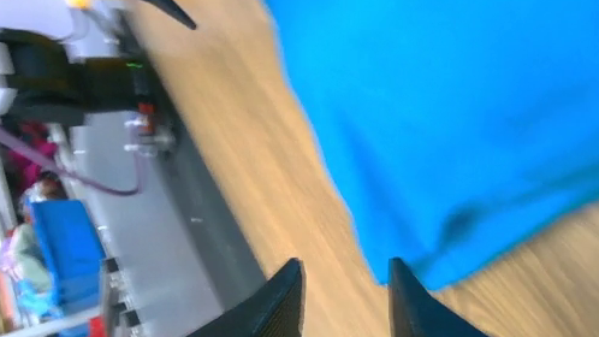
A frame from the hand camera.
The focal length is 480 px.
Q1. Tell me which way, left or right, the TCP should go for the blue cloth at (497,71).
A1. right

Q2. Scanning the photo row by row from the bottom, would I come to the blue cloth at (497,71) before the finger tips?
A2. no

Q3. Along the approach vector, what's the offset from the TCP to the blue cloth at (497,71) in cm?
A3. about 7.8 cm

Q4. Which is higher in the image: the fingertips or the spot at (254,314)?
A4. the fingertips

